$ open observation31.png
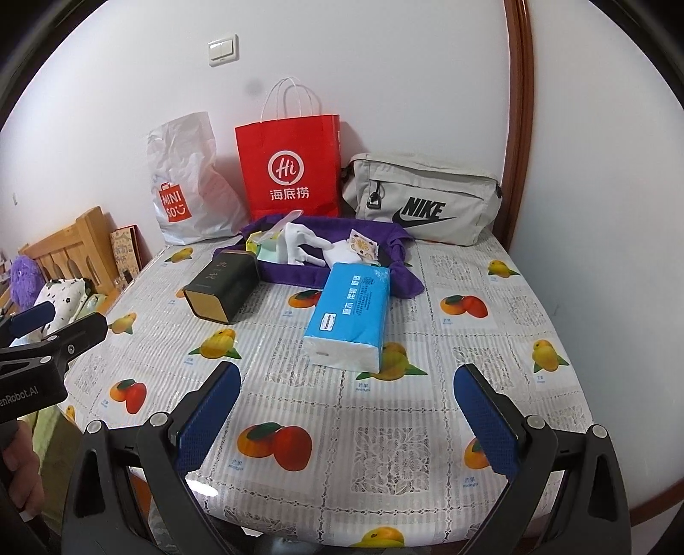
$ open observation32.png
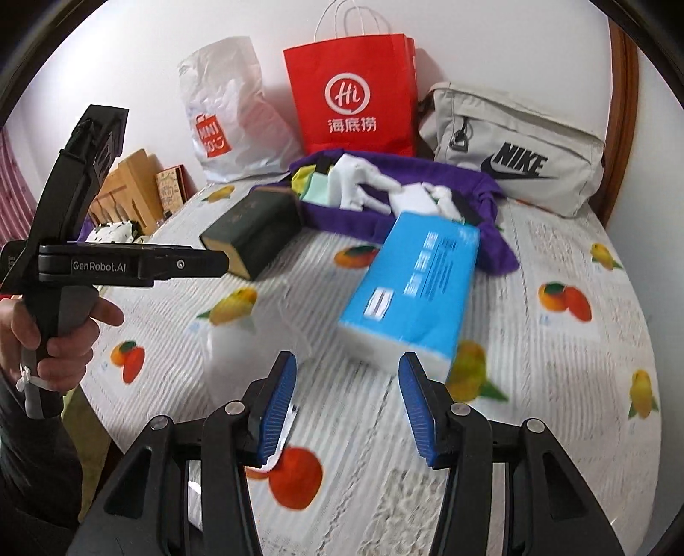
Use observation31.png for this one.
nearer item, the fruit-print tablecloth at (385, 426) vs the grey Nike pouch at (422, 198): The fruit-print tablecloth.
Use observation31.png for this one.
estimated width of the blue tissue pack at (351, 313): 9.0 centimeters.
